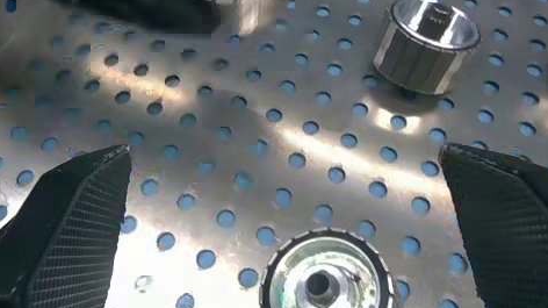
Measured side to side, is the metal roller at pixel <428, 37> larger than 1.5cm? yes
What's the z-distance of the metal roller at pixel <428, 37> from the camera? 17.1cm
